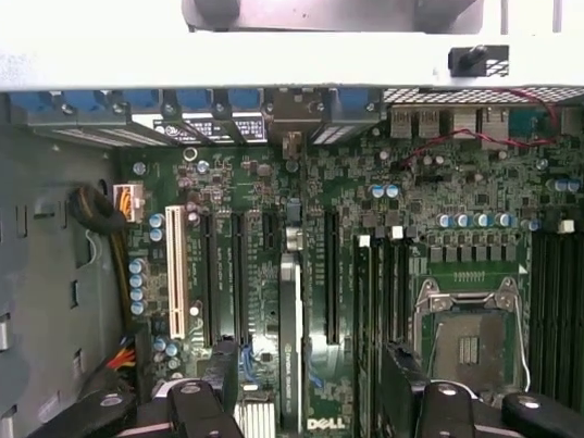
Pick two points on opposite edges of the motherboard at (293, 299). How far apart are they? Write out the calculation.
True size ≈ 27.5 cm
Edges: (142, 321), (540, 264)
Size in the image = √((540 - 142)² + (321 - 264)²) = 402 px
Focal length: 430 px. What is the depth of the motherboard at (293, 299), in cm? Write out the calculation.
Distance = focal length · true size / size in the image = 430 · 27.5 / 402 = 29.4 cm
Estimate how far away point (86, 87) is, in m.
0.13
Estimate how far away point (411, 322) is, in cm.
29.4
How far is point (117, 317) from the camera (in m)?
0.28
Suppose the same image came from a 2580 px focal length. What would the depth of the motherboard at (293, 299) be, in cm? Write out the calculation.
Distance = focal length · true size / size in the image = 2580 · 27.5 / 402 = 176.5 cm
